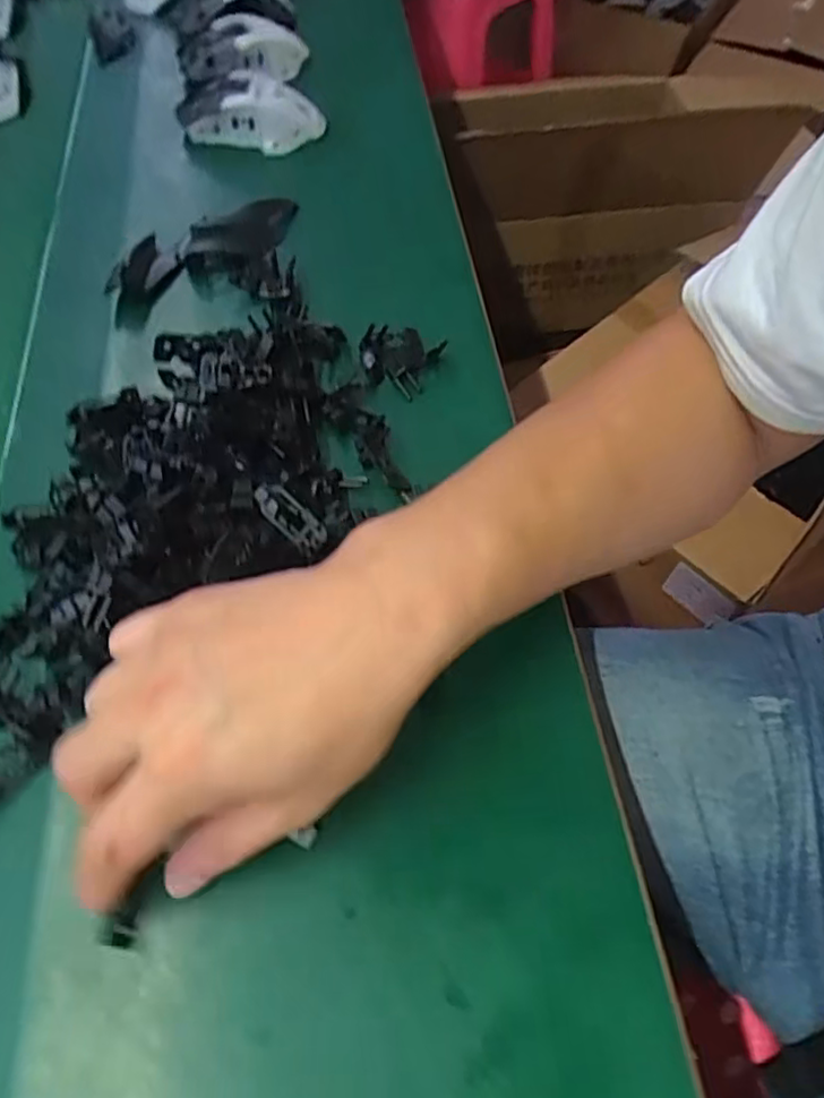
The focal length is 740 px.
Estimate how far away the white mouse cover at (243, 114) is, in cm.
59.9
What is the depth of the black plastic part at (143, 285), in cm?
49.9
